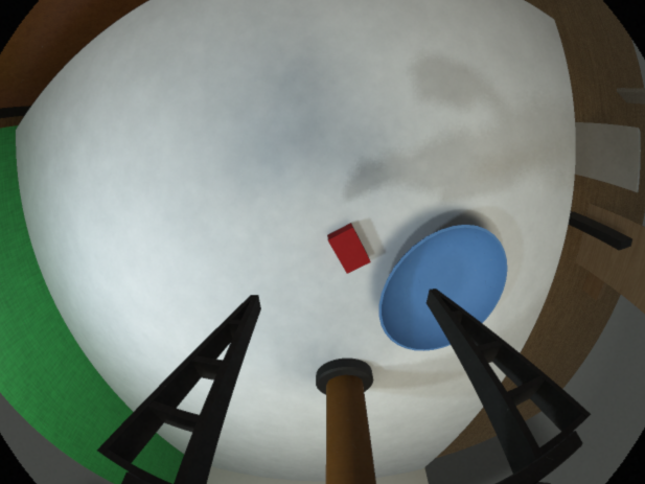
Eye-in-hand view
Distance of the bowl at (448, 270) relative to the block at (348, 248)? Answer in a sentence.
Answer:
The segment joining the block at (348, 248) and the bowl at (448, 270) has a length of 134 millimeters.
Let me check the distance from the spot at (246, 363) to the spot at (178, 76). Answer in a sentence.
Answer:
The estimated distance from the spot at (178, 76) to the spot at (246, 363) is 406 millimeters.
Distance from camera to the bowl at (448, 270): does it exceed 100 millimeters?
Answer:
Yes
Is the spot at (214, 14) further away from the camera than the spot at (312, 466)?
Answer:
No
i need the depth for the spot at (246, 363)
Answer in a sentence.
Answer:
Along the camera's viewing axis, the spot at (246, 363) is 321 millimeters out.
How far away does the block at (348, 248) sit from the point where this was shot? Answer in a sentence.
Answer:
In camera coordinates, the block at (348, 248) has a depth of 229 millimeters.
